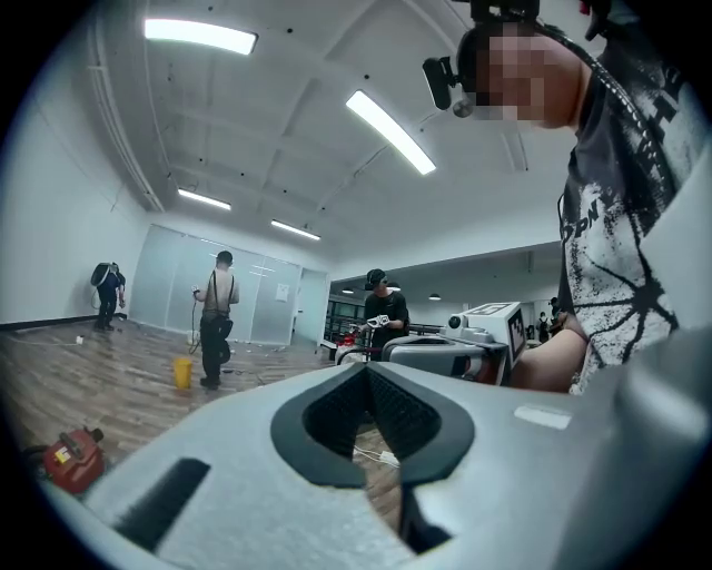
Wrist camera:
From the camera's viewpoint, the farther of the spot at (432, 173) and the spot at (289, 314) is the spot at (289, 314).
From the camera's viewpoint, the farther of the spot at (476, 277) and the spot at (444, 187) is the spot at (476, 277).
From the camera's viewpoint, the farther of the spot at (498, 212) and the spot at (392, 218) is the spot at (392, 218).
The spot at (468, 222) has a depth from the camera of 2.44 metres.
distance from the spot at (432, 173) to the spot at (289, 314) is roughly 5.07 metres
